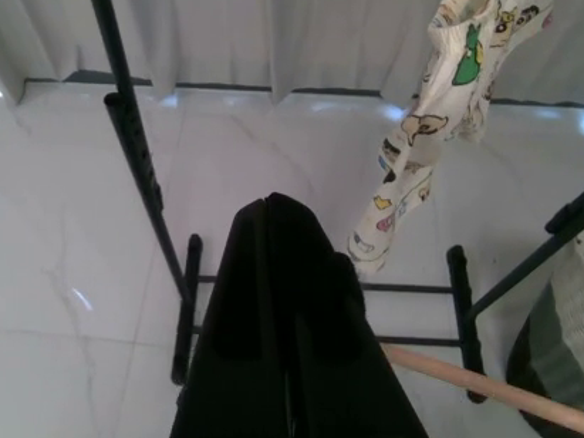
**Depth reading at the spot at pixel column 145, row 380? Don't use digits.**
four feet

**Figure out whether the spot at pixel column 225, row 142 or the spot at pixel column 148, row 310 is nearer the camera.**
the spot at pixel column 148, row 310

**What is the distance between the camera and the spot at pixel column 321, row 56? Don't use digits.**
five feet

